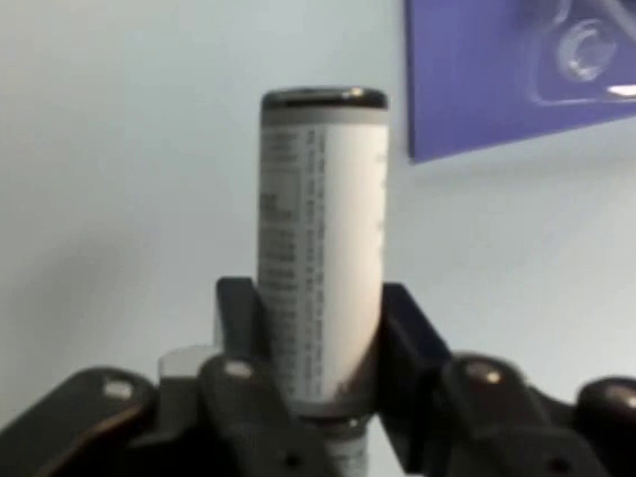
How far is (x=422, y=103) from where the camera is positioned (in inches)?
10.80

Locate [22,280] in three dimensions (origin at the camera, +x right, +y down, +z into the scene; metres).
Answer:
(-0.090, 0.013, 0.245)

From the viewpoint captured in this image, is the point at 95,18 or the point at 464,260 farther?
the point at 464,260

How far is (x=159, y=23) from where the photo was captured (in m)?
0.230

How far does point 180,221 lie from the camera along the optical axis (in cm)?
25.8

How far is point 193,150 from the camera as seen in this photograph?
9.84 inches

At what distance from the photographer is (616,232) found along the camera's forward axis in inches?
12.91

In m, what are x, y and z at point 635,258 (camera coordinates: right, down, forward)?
(0.116, 0.008, 0.338)

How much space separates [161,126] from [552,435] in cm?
16.2

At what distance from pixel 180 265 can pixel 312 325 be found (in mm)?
117

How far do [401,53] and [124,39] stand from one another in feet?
0.286

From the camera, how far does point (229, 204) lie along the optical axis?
262 millimetres

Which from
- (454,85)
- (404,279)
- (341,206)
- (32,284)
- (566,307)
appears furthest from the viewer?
(566,307)

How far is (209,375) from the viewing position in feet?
0.409

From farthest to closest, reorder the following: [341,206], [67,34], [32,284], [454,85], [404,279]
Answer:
[404,279] > [454,85] > [32,284] > [67,34] > [341,206]

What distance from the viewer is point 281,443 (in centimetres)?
10.2

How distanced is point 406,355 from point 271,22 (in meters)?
0.129

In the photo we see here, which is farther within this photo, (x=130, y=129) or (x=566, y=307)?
(x=566, y=307)

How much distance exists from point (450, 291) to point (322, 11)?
11.5 cm

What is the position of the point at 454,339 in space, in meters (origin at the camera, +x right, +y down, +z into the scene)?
(0.049, 0.037, 0.321)

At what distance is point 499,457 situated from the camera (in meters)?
0.107

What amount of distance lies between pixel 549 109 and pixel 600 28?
2.8 centimetres

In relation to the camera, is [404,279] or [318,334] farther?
[404,279]
